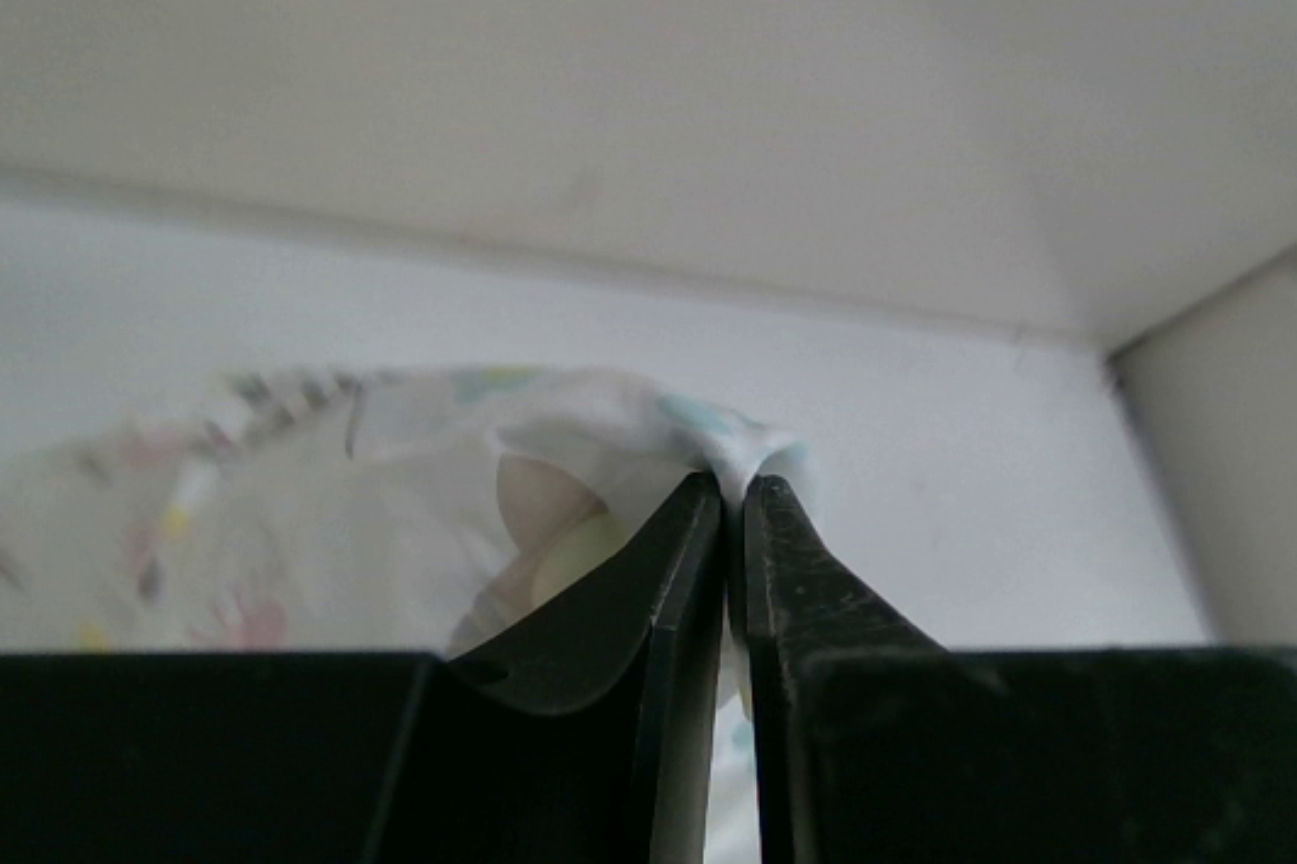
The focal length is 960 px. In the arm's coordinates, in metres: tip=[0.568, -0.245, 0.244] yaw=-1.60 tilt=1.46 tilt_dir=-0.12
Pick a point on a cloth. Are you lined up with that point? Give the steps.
Cloth: at (293, 507)
Spot straight below the gripper: (310, 735)
Error right in the picture ~ -0.026 m
Error up in the picture ~ 0.069 m
Picture right, in the arm's axes = (cos(yaw), sin(yaw)) = (cos(-1.60), sin(-1.60)) = (-0.029, -1.000)
Picture up, in the arm's axes = (-sin(yaw), cos(yaw)) = (1.000, -0.029)
Move = error right * picture right + error up * picture up = -0.026 * (-0.029, -1.000) + 0.069 * (1.000, -0.029) = (0.070, 0.024) m
Target = tip + move = (0.568, -0.245) + (0.070, 0.024) = (0.638, -0.221) m
Length of the move = sqrt(0.070**2 + 0.024**2) = 0.074 m
Lined up (within 0.02 m)? 0.074 >= 0.02, so no
